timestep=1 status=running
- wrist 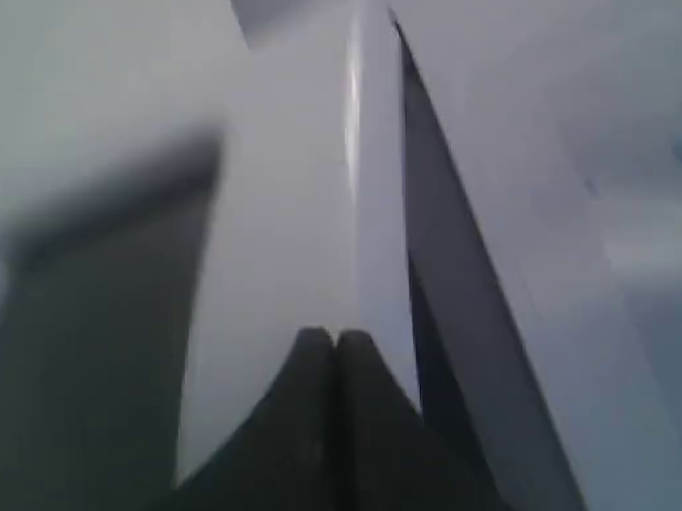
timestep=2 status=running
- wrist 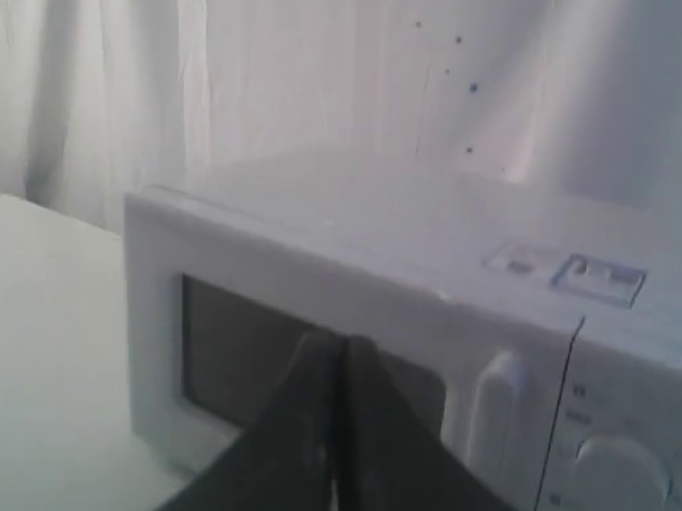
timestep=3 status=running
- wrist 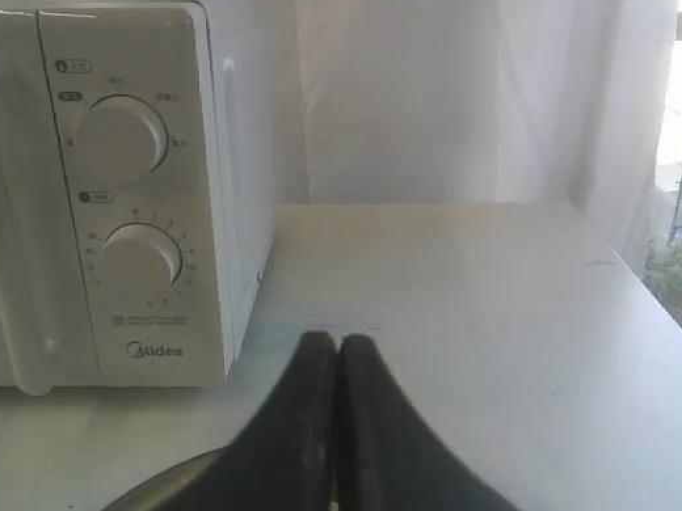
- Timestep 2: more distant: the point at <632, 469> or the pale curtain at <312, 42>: The pale curtain at <312, 42>.
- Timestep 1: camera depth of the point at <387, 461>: 3.1 inches.
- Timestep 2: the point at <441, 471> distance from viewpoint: 3.0 inches.
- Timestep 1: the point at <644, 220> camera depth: 21.1 inches.
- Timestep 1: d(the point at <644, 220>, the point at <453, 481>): 20.5 inches.
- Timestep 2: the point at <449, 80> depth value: 29.7 inches.
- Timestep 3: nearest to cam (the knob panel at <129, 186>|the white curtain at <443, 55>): The knob panel.
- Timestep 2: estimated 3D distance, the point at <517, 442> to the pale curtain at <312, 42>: 24.4 inches.
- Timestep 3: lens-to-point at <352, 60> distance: 29.0 inches.
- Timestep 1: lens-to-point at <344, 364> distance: 4.1 inches.
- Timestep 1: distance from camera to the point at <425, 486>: 2.9 inches.
